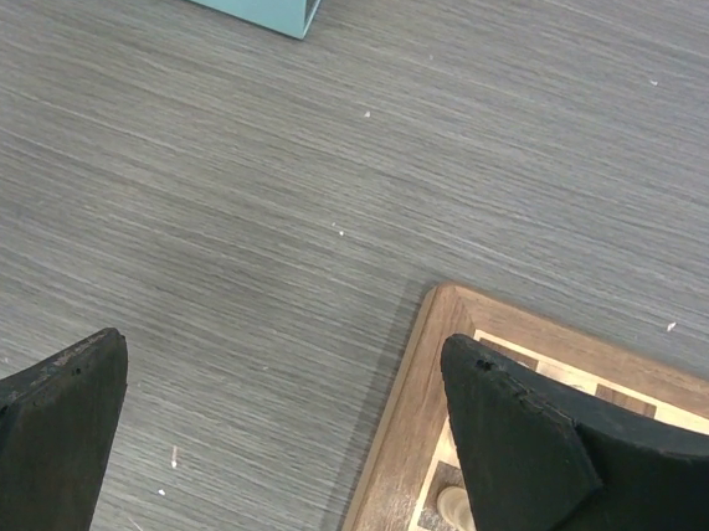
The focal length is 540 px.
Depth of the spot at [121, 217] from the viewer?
27.7 centimeters
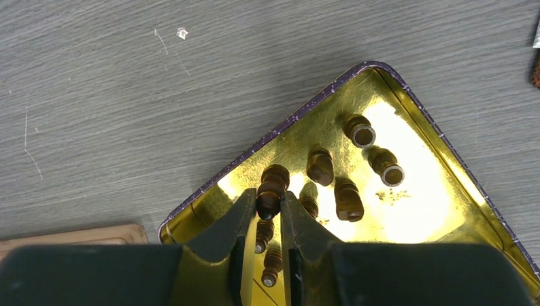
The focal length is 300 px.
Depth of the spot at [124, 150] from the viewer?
23.5 centimeters
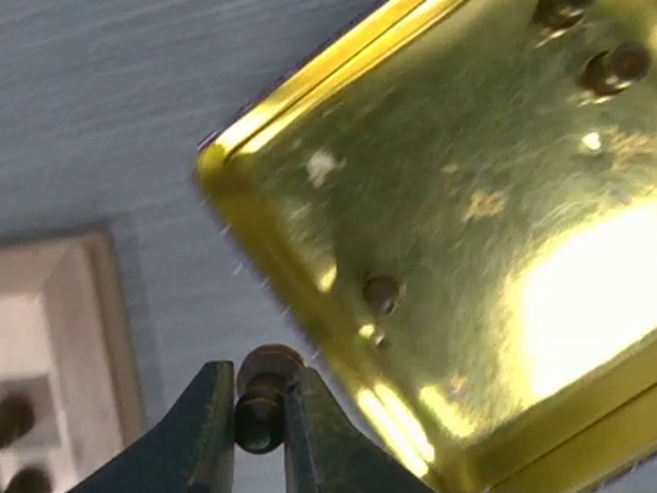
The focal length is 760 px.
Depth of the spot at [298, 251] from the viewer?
30.2 centimeters
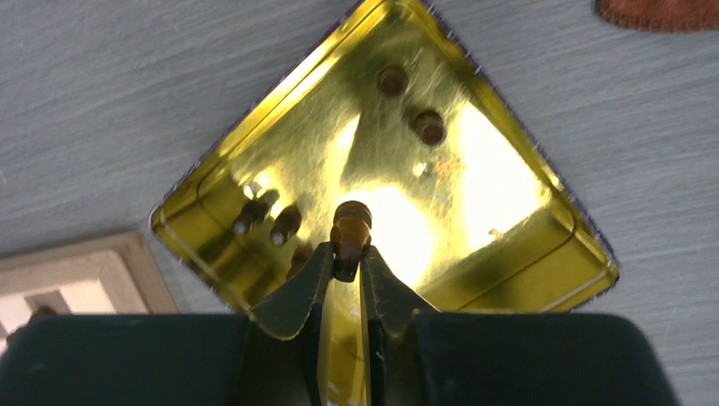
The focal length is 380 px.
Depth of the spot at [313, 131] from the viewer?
21.5 centimeters
